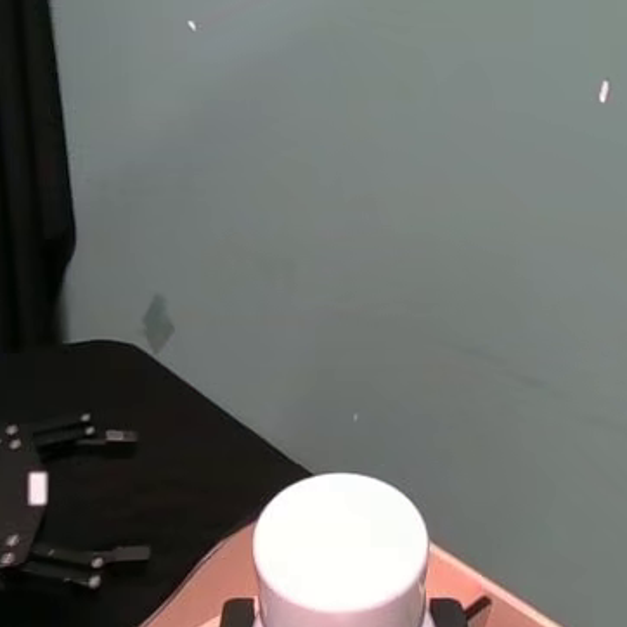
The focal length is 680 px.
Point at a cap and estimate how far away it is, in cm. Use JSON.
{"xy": [340, 542], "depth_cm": 13.0}
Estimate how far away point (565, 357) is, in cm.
44.9
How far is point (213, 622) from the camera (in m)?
0.36
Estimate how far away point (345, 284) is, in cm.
58.8
